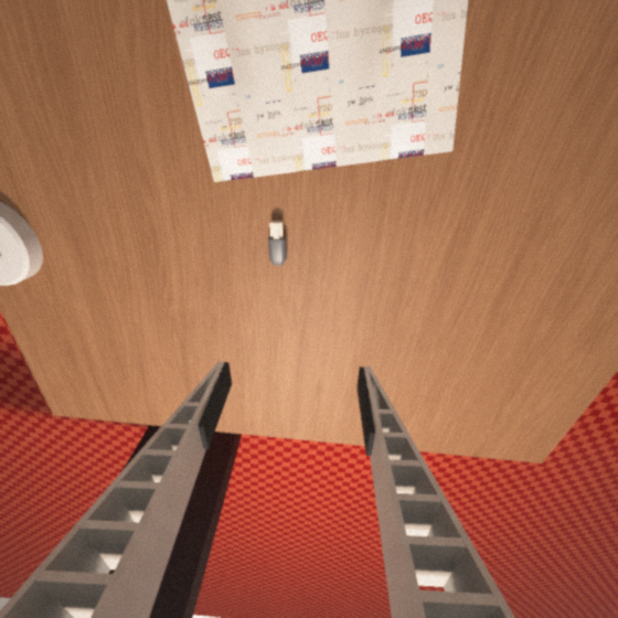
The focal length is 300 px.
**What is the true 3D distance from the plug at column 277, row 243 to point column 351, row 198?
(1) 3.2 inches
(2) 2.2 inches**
(1)

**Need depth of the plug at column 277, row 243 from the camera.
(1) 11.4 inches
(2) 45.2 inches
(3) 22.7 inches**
(1)

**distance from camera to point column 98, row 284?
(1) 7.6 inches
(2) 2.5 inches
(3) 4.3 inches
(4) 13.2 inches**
(4)

